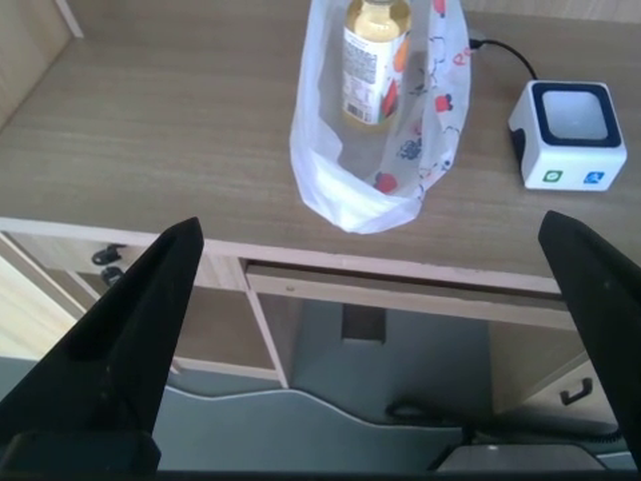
What's the distance from my viewpoint to point (597,417)?
(1) 887 mm (2) 1410 mm (3) 2242 mm
-> (1) 887 mm
Does the camera see point (453,337) from a shorter distance than point (542,321)?
(1) Yes (2) No
-> (2) No
For this photo, is point (79,445) or point (36,305) closer to the camera?
(1) point (79,445) (2) point (36,305)
-> (1) point (79,445)
If you measured from the camera, would point (640,291) or point (477,408) be closer?
(1) point (477,408) (2) point (640,291)
-> (2) point (640,291)
Compute the norm of the vector from point (36,305) to point (79,445).
(1) 2701 mm (2) 814 mm (3) 1483 mm (4) 4920 mm
-> (2) 814 mm
